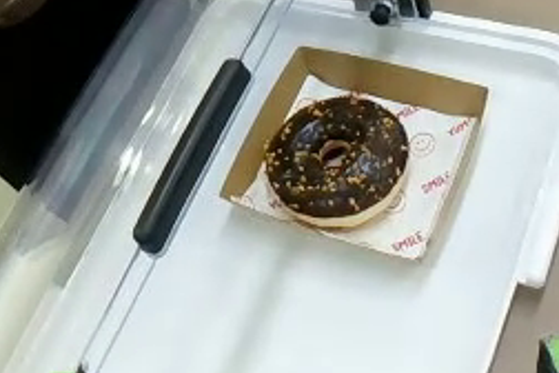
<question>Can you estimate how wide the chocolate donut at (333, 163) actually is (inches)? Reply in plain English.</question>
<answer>Just about 3.6 in.</answer>
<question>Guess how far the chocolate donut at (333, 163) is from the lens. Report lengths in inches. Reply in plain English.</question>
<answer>Roughly 20.1 in from the viewpoint.</answer>
